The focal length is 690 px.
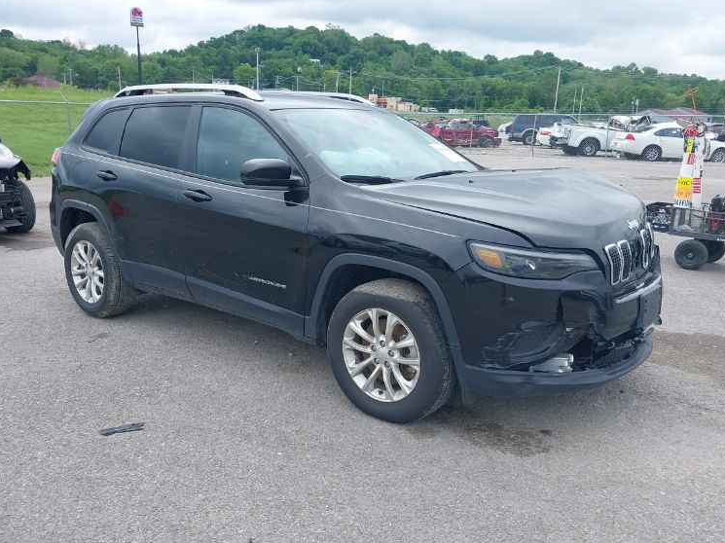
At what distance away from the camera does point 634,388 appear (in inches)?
173

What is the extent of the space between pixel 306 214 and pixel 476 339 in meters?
1.27

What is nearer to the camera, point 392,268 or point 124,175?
point 392,268

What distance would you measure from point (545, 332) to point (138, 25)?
32.3m

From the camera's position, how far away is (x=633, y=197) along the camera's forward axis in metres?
4.51

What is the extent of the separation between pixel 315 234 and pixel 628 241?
5.69 ft

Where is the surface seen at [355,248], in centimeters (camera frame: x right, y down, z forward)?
(-4, -13, 383)

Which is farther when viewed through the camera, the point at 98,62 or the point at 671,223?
the point at 98,62

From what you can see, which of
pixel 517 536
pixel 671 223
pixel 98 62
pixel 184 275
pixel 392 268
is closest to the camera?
pixel 517 536

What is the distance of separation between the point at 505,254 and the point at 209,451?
1.79 m

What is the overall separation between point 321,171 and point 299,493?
1850mm

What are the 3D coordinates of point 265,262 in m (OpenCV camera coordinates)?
(-0.60, -0.06, 4.30)

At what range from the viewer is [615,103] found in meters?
71.1

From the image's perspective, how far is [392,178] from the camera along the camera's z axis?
4.30 meters

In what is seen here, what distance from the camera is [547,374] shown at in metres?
3.47

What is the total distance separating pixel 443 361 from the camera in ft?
11.7

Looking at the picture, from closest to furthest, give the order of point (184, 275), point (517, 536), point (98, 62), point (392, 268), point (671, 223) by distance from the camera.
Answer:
point (517, 536)
point (392, 268)
point (184, 275)
point (671, 223)
point (98, 62)

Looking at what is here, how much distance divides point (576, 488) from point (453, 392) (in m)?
1.13

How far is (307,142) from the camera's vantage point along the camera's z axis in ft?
14.0

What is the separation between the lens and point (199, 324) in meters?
5.58

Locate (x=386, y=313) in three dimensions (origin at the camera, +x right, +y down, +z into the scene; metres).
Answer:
(0.13, 0.23, 3.75)

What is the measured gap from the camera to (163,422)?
152 inches

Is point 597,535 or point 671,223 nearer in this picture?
point 597,535
